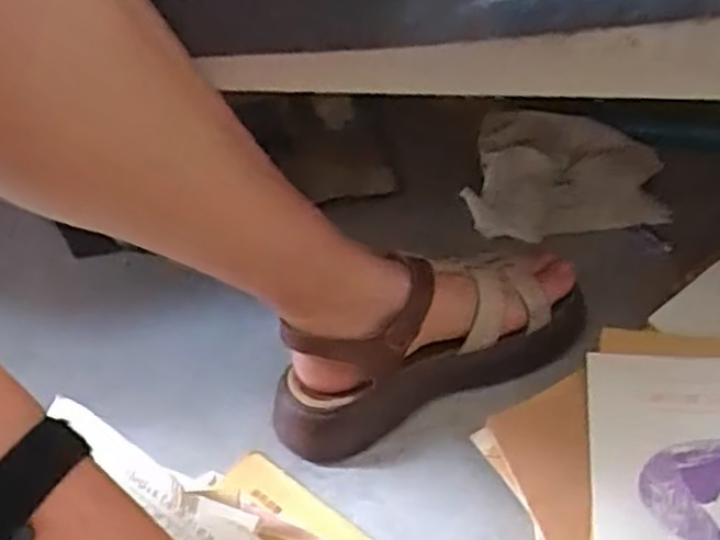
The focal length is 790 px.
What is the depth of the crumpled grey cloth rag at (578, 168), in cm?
79.5
